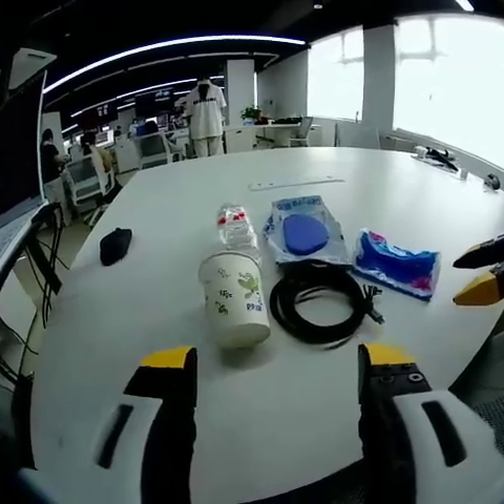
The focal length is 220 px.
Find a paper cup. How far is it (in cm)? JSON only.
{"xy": [228, 273], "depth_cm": 20.5}
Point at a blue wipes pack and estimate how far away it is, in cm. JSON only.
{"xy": [387, 265], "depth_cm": 29.7}
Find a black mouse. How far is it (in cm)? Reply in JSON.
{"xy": [114, 246], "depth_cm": 31.5}
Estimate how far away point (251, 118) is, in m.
3.280
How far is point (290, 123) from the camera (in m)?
3.267
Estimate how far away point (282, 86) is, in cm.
459.8
